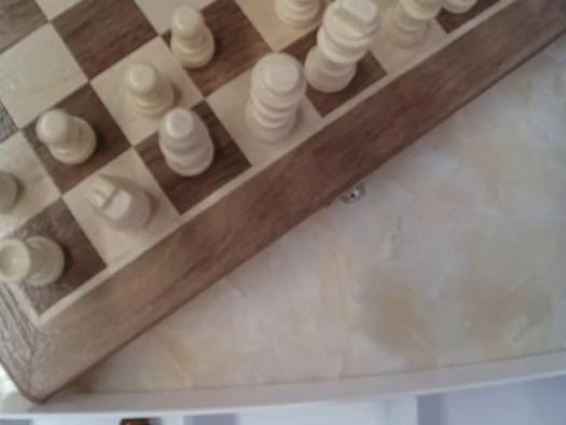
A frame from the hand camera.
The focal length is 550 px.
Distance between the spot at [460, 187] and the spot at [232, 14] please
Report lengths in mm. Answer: 116
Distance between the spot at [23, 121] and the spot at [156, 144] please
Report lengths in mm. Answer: 50
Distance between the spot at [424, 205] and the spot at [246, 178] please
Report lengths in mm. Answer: 78
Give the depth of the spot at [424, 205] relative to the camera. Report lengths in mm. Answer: 222
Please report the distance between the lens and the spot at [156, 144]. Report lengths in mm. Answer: 190
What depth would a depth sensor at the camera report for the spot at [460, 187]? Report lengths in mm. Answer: 224
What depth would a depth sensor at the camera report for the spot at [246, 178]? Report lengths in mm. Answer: 192
